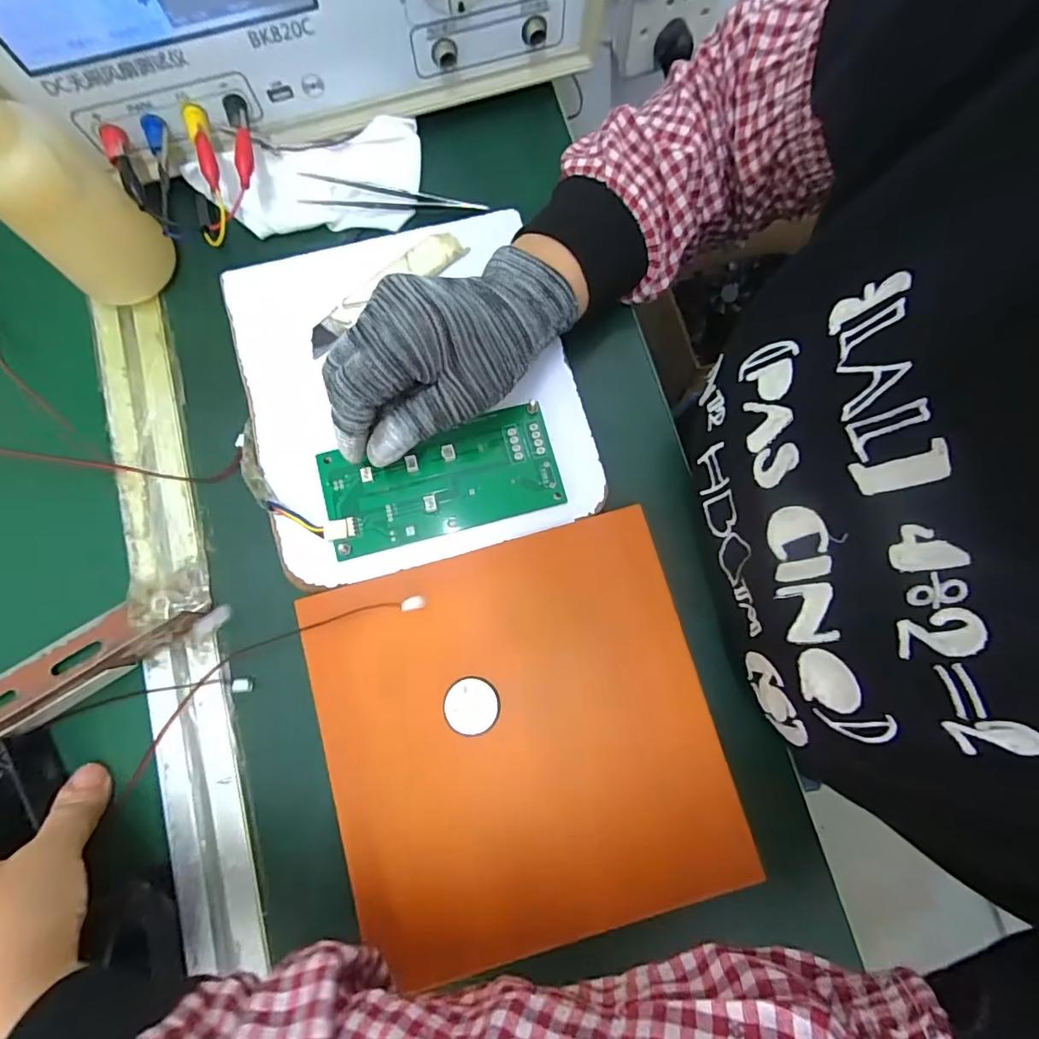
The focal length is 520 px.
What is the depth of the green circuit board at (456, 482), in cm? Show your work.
Edge pixels: (325, 507), (552, 448)
True size across the line of sight ≈ 13.7 cm
Apparent size = √((552 - 325)² + (507 - 448)²) = 235 px
Distance = focal length × true size / apparent size = 520 × 13.7 / 235 = 30.3 cm
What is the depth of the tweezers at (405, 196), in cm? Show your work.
Edge pixels: (300, 200), (484, 212)
True size across the line of sight ≈ 12.2 cm
Apparent size = √((484 - 300)² + (212 - 200)²) = 184 px
Distance = focal length × true size / apparent size = 520 × 12.2 / 184 = 34.5 cm
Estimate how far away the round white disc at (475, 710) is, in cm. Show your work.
Edge pixels: (471, 676), (471, 737)
True size across the line of sight ≈ 3.2 cm
Apparent size = 737 - 676 = 61 px
Distance = focal length × true size / apparent size = 520 × 3.2 / 61 = 27.3 cm
